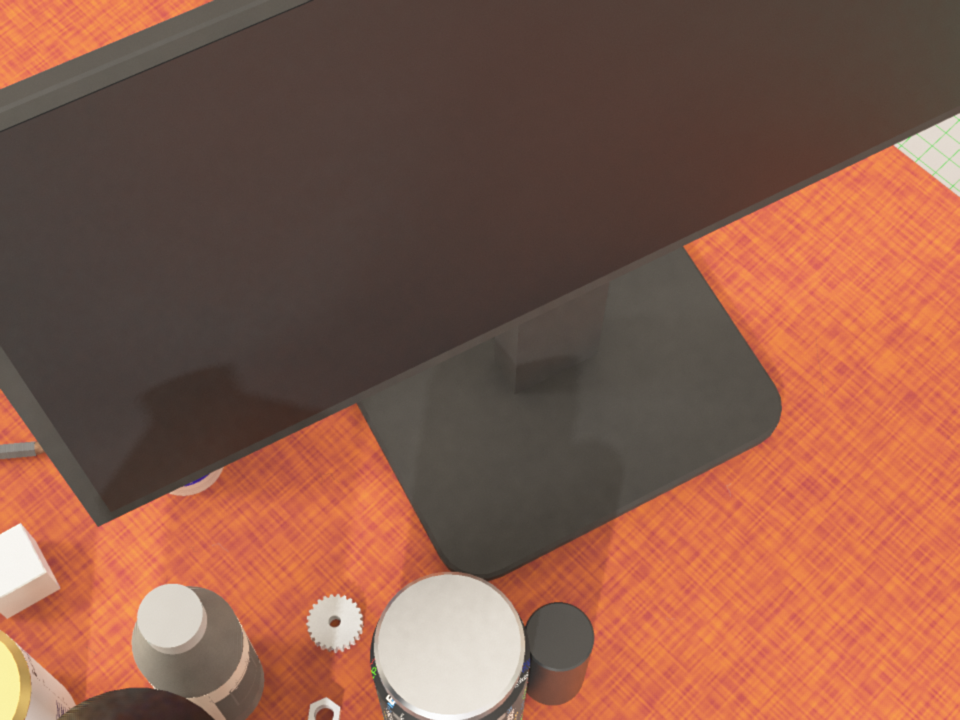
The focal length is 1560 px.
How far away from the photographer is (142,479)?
2.375ft

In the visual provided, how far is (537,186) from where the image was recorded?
2.196 ft

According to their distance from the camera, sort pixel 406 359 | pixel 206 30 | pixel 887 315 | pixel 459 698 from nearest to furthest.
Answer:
1. pixel 206 30
2. pixel 459 698
3. pixel 406 359
4. pixel 887 315

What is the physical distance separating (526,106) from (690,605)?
0.359 metres

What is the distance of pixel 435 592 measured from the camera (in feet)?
2.375

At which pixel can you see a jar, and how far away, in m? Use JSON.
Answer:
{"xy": [450, 652], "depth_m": 0.712}

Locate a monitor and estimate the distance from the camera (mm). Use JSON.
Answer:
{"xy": [423, 228], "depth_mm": 651}

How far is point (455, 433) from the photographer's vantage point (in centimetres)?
89.1

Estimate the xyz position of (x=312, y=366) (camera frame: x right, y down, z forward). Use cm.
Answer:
(-7.7, 0.3, 71.1)

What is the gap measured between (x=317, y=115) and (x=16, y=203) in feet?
0.352

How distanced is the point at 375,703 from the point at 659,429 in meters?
0.222

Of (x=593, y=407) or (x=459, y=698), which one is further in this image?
(x=593, y=407)

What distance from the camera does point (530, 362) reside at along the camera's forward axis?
87.0cm

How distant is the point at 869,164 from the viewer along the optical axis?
3.206ft

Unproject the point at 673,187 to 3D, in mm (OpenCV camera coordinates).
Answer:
(92, -82, 740)

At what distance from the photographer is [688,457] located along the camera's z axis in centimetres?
88.5

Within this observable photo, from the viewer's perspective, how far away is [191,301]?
1.992 ft

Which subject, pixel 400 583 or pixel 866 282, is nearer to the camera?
pixel 400 583

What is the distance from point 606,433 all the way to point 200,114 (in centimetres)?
43.5
